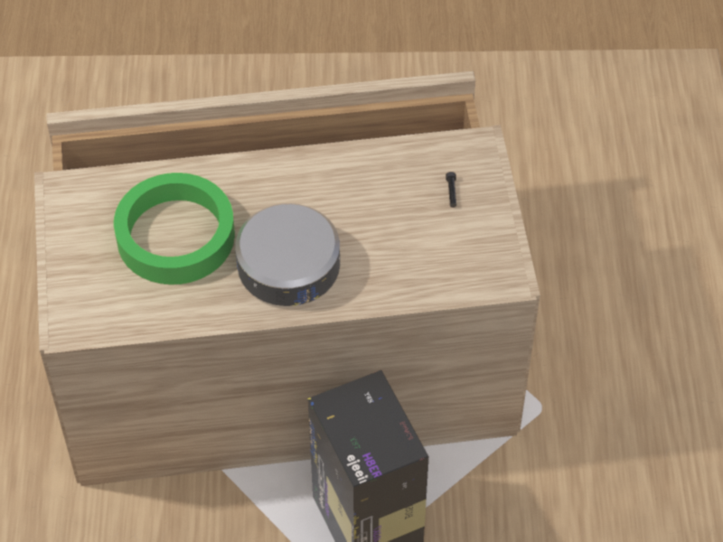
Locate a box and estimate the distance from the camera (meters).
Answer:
[367,463], 1.387 meters

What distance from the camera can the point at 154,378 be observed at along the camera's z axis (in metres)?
1.439

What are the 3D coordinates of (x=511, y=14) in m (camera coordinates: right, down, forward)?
(0.275, -0.473, 3.195)

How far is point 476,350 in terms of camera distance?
1470 millimetres

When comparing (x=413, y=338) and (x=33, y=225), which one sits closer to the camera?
(x=413, y=338)

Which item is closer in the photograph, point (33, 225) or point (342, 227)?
point (342, 227)

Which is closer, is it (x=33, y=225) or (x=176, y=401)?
(x=176, y=401)

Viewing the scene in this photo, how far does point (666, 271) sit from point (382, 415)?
42.5cm

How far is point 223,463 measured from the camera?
1.571 metres

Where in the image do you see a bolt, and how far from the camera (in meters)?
(452, 188), 1.476 meters

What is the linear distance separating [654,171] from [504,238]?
379 millimetres

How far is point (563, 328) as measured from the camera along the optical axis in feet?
5.474

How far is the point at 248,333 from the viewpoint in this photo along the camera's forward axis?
140.4 centimetres

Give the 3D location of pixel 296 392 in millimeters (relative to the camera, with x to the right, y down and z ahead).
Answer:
(-55, 104, 1488)

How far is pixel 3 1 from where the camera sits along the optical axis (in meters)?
3.215

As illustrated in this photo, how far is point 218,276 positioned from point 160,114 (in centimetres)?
19.7

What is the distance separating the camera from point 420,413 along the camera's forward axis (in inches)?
60.78

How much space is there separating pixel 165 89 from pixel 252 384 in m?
0.488

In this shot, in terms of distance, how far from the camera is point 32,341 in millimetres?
1660
